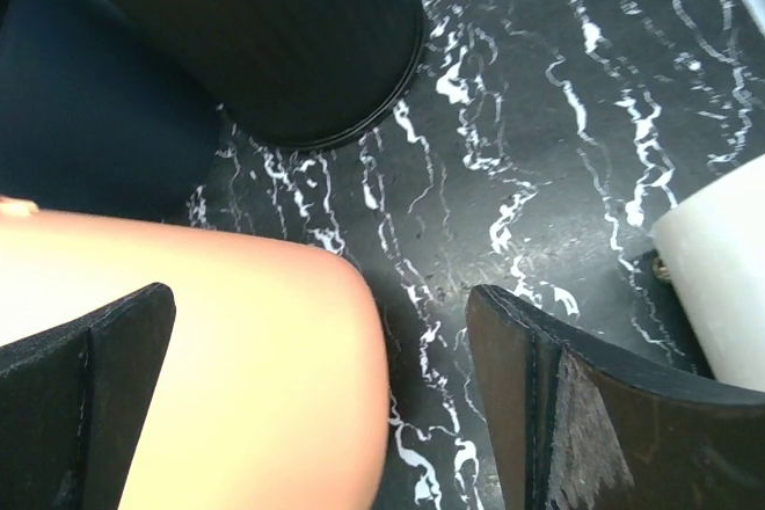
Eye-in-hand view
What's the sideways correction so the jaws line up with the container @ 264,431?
left 3.5 centimeters
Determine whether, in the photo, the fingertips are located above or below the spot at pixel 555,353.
above
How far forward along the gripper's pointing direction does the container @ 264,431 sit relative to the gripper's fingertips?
about 0.9 centimeters
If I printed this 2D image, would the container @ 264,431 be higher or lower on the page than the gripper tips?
lower
